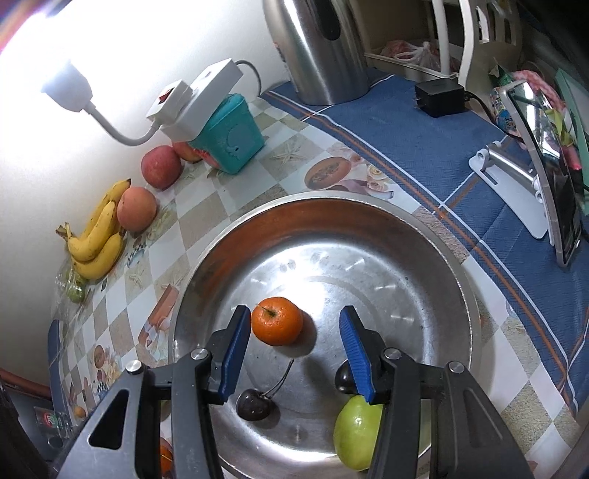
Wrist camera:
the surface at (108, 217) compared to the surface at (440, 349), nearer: surface at (440, 349)
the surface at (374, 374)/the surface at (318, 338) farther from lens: surface at (318, 338)
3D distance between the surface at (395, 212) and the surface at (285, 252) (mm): 100
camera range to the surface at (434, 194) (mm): 176
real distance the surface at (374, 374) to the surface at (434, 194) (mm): 178
